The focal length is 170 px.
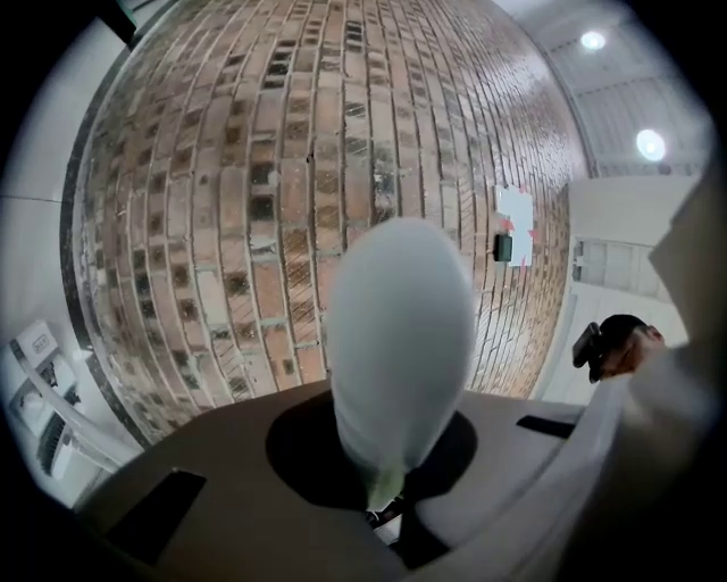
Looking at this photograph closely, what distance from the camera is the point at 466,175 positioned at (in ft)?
1.239

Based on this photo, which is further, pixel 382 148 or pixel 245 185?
pixel 382 148

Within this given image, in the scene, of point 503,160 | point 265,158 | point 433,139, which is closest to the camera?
point 265,158

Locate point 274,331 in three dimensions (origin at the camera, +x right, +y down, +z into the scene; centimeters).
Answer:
(-17.9, 8.9, 31.3)

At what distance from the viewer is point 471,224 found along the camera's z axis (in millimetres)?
409

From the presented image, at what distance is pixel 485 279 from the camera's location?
46.4 cm

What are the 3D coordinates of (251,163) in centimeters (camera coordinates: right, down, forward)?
(-20.6, -22.6, 23.9)

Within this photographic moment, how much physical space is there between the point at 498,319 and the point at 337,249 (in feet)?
1.990

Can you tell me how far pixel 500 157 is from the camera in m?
0.409

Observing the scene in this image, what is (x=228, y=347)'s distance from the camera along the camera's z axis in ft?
0.945

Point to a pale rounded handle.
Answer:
(398, 340)

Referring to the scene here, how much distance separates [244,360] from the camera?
0.994 ft

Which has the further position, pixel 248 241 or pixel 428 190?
pixel 428 190

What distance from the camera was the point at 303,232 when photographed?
0.970 feet

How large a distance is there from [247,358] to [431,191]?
550mm

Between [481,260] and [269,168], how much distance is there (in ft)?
1.845

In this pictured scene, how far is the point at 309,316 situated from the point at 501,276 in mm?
598

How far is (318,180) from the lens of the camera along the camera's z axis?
11.19 inches
